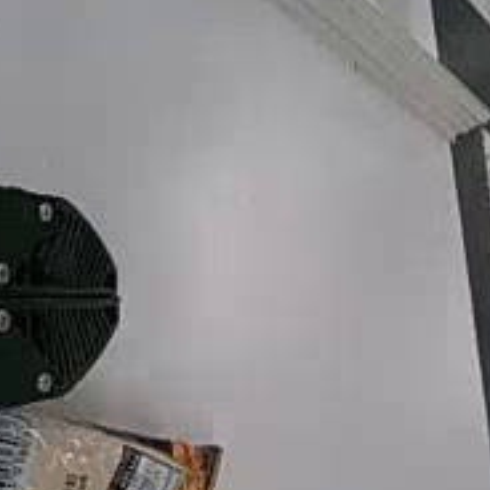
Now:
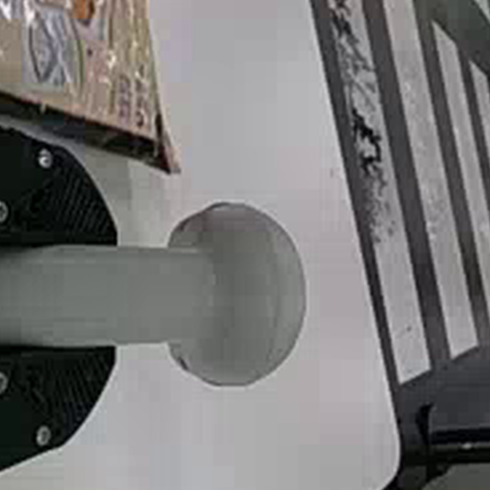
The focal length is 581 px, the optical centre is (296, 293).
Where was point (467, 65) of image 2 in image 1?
out of view
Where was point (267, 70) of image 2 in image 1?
out of view
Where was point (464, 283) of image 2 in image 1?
out of view
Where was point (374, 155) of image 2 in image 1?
out of view
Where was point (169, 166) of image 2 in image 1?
out of view
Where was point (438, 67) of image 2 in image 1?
out of view
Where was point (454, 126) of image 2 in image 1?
out of view
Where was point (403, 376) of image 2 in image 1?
out of view
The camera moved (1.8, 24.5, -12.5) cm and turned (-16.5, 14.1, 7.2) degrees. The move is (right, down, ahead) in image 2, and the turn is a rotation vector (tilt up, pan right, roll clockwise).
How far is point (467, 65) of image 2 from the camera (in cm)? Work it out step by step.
In image 1: out of view, so can't triangulate
Depth by eye ≈ 470.0 cm
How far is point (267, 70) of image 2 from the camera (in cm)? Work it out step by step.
In image 1: out of view, so can't triangulate
Depth by eye ≈ 52.7 cm
